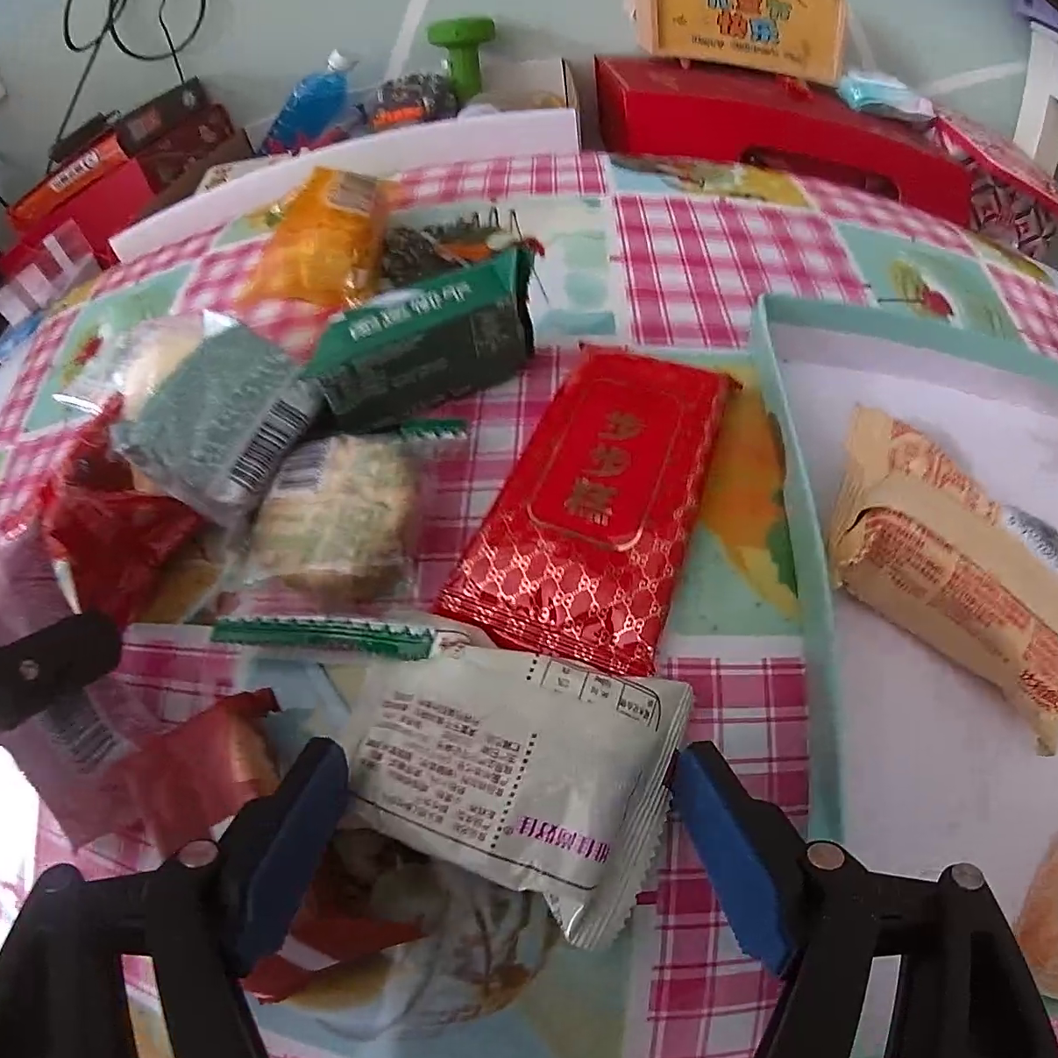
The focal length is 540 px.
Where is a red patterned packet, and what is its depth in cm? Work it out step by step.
Pixel: (602, 507)
Edge pixels: (507, 478), (690, 533)
Span in the image = sqrt((690 - 507)**2 + (533 - 478)**2) = 191 px
Real span ~ 5.4 cm
Depth = focal length * real span / span in the image = 540 * 5.4 / 191 = 15.3 cm
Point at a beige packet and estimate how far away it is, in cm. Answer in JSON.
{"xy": [951, 560], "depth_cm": 9.5}
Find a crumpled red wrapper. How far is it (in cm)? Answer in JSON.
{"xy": [206, 771], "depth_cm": 11.5}
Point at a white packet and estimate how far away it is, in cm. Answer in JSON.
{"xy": [496, 719], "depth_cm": 11.7}
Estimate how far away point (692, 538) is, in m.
0.149
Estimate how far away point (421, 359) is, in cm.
15.7
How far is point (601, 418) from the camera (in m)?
0.158
